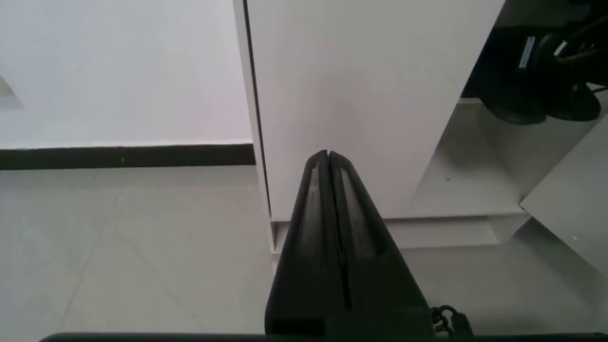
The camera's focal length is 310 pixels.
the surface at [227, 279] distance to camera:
55.6 centimeters
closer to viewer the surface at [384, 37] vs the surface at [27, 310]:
the surface at [384, 37]
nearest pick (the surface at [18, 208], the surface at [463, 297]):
the surface at [463, 297]
